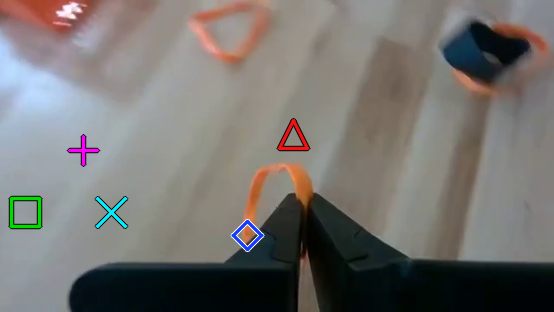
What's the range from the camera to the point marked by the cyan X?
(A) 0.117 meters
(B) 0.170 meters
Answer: B
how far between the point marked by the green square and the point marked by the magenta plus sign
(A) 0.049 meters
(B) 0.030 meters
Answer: A
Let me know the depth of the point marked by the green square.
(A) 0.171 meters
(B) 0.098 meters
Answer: A
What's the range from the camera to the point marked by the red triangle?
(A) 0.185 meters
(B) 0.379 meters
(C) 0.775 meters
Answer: A
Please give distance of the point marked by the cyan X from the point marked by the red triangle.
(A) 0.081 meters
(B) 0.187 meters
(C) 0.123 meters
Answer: C
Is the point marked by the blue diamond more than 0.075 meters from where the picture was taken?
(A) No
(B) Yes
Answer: B
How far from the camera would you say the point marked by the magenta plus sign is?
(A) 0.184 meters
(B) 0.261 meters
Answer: A
